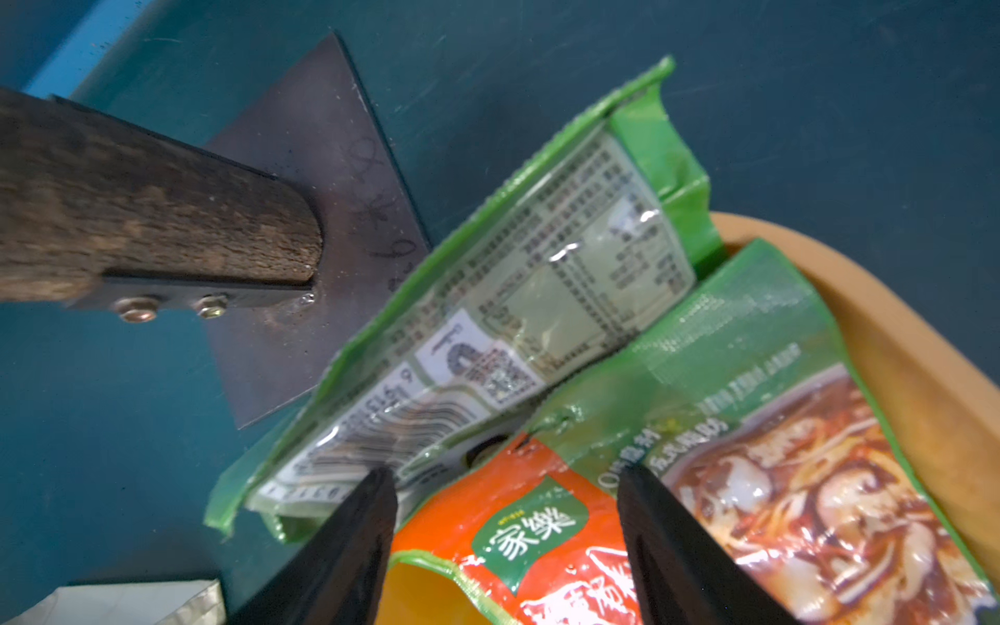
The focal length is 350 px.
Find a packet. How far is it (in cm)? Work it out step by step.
Location: (411, 404)
Edge pixels: (274, 533), (689, 152)
Size in the image = √((689 − 274)² + (533 − 152)²) = 563 px
Actual size ≈ 12.4 cm
Depth = focal length × actual size ÷ size in the image = 350 × 12.4 ÷ 563 = 7.7 cm
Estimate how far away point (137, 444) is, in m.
0.216
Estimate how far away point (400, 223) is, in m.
0.163
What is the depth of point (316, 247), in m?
0.170
